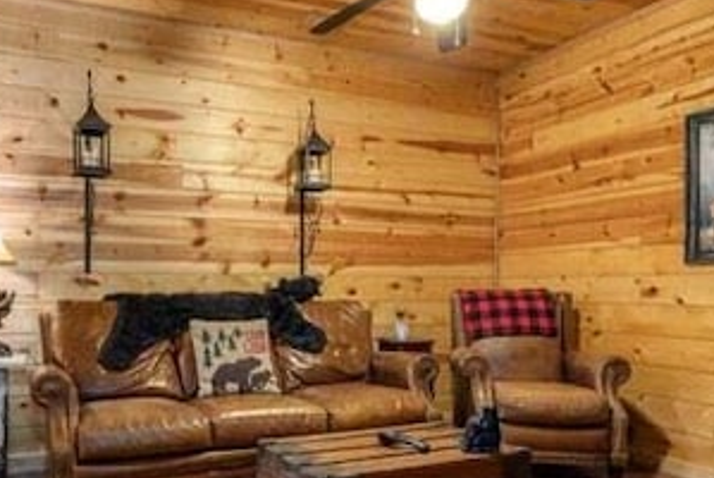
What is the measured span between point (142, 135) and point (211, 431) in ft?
6.26

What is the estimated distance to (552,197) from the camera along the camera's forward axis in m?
4.80

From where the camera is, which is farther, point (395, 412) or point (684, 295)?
point (684, 295)

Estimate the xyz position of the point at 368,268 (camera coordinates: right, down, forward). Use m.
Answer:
(0.06, 0.22, 4.67)

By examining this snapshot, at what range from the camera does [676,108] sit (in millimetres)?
4063

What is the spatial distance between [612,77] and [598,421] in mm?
2122

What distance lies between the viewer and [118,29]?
388 cm

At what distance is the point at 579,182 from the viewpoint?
15.1ft

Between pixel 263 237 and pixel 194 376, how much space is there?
1.22 meters

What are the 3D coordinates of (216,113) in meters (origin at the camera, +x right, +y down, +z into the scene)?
(-0.89, -0.77, 4.18)

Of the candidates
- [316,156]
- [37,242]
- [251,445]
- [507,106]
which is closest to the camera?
[251,445]

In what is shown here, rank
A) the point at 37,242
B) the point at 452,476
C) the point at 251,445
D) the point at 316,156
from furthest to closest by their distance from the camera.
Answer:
the point at 316,156 → the point at 37,242 → the point at 251,445 → the point at 452,476

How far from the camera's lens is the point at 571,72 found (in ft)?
15.5

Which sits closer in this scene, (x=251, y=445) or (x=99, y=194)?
(x=251, y=445)

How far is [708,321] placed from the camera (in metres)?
3.82

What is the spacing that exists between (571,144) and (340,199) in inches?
60.5

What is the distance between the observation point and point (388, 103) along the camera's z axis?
15.8ft

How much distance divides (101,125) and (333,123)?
157 cm

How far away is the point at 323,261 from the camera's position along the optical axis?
450 centimetres

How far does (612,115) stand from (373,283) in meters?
1.79

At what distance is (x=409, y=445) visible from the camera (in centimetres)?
219

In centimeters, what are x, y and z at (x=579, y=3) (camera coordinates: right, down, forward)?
(123, -133, 418)

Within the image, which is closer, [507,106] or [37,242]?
[37,242]
